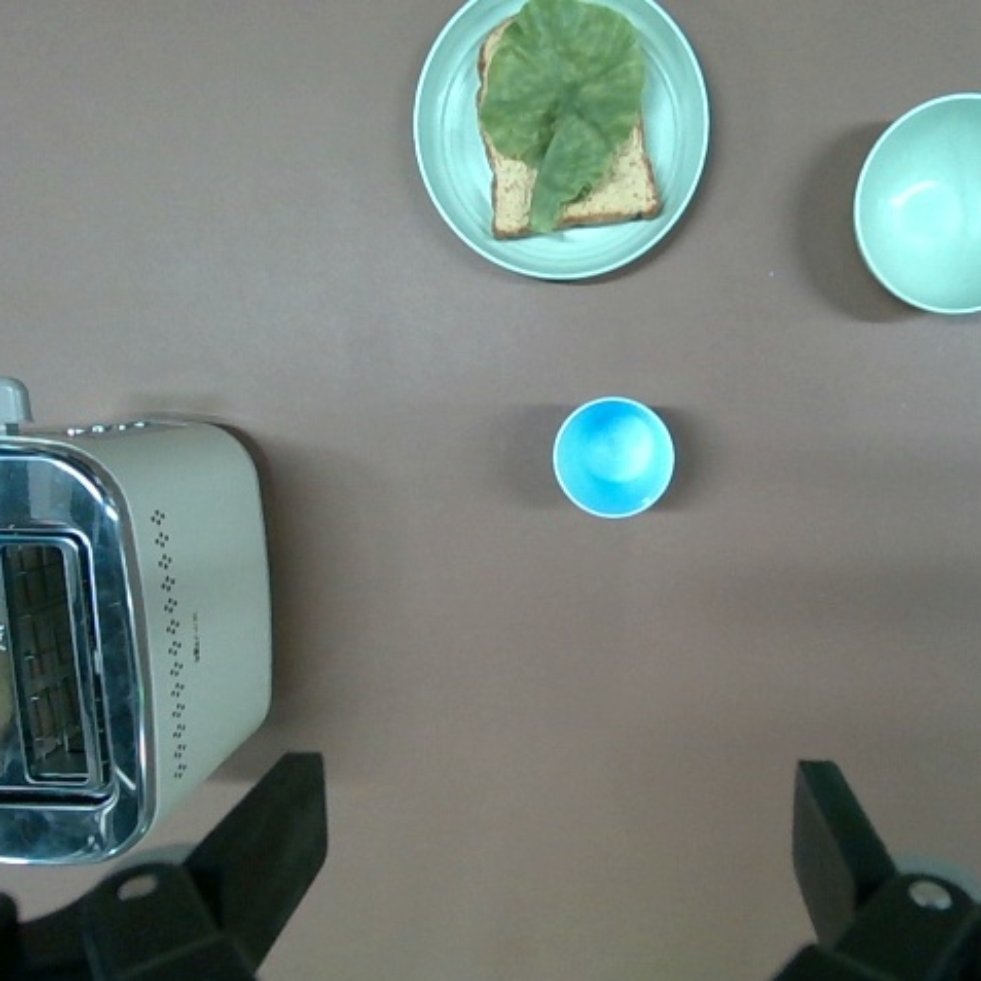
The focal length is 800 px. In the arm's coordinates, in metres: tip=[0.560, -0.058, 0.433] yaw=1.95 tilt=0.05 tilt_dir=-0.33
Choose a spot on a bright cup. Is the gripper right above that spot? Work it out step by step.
Bright cup: at (613, 457)
Going straight down, the gripper lands at: (615, 513)
Gap right in the image ≈ 0.000 m
Gap up in the image ≈ 0.042 m
Image right, in the arm's axes = (cos(yaw), sin(yaw)) = (cos(1.95), sin(1.95)) = (-0.370, 0.929)
Image up, in the arm's axes = (-sin(yaw), cos(yaw)) = (-0.929, -0.370)
Move = gap right * image right + gap up * image up = 0.000 * (-0.370, 0.929) + 0.042 * (-0.929, -0.370) = (-0.039, -0.016) m
Goal = tip + move = (0.560, -0.058) + (-0.039, -0.016) = (0.521, -0.074) m
Distance to move = sqrt((-0.039)^2 + (-0.016)^2) = 0.042 m
Lined up (within 0.02 m)? 0.042 >= 0.02, so no
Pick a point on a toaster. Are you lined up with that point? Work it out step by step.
Toaster: at (173, 618)
Going straight down, the gripper lands at: (615, 513)
Gap right in the image ≈ -0.260 m
Gap up in the image ≈ -0.039 m
Image right, in the arm's axes = (cos(yaw), sin(yaw)) = (cos(1.95), sin(1.95)) = (-0.370, 0.929)
Image up, in the arm's axes = (-sin(yaw), cos(yaw)) = (-0.929, -0.370)
Move = gap right * image right + gap up * image up = -0.260 * (-0.370, 0.929) + (-0.039) * (-0.929, -0.370) = (0.132, -0.227) m
Goal = tip + move = (0.560, -0.058) + (0.132, -0.227) = (0.692, -0.285) m
Distance to move = sqrt(0.132^2 + (-0.227)^2) = 0.263 m
Lined up (within 0.02 m)? 0.263 >= 0.02, so no
